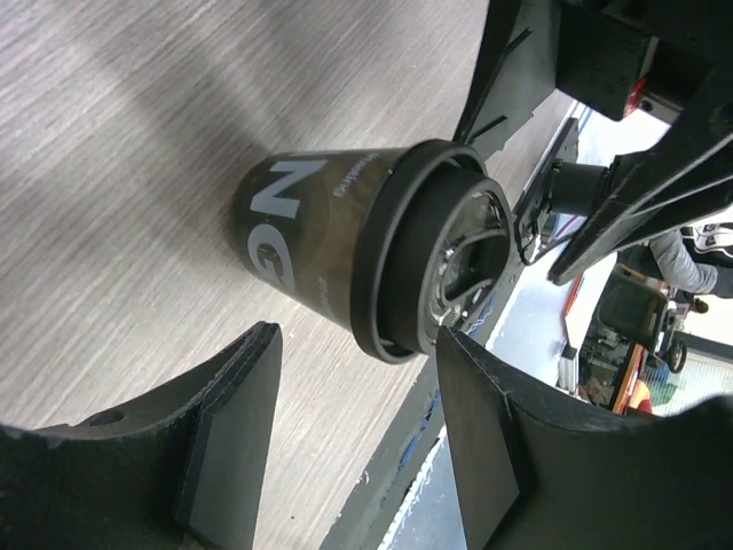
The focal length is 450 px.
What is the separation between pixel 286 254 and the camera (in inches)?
6.94

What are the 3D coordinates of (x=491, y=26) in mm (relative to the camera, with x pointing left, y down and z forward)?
(-52, -105, 187)

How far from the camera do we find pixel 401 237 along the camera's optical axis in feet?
0.49

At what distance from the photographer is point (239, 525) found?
0.10 meters

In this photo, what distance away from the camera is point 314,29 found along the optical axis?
0.23 m

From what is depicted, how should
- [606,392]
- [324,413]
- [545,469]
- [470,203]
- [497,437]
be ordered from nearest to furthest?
[545,469]
[497,437]
[470,203]
[324,413]
[606,392]

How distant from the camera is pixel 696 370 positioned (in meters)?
3.68

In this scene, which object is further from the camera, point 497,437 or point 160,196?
point 160,196

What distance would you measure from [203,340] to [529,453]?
0.604 ft

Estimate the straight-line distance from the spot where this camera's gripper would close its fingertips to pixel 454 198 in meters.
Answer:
0.06

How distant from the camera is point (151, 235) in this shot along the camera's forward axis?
186mm

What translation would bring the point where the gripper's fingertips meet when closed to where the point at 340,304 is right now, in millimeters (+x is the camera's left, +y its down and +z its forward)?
(6, -9, 11)

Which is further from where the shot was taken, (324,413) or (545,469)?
(324,413)

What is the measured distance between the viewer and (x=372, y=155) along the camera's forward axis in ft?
0.55

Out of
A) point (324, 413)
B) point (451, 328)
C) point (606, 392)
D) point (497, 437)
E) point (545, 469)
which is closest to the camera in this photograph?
point (545, 469)

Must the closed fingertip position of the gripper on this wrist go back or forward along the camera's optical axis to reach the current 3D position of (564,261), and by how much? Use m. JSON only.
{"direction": "forward", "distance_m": 0.029}

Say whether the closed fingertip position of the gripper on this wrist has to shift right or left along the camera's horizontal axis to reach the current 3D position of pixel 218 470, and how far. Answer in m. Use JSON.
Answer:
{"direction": "left", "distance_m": 0.025}

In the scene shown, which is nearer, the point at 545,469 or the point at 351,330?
the point at 545,469

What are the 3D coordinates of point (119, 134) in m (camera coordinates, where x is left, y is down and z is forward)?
(0.093, -0.054, 0.167)

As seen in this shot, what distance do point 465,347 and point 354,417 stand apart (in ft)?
0.82

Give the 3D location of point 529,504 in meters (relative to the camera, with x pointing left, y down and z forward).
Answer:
(-0.025, 0.035, 0.068)

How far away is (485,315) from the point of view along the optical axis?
507mm

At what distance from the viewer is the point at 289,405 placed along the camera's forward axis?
0.925 feet

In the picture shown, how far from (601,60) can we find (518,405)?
0.589 feet

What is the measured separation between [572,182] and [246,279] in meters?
0.44

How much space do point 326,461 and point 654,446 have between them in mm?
318

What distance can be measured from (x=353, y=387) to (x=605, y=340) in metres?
3.32
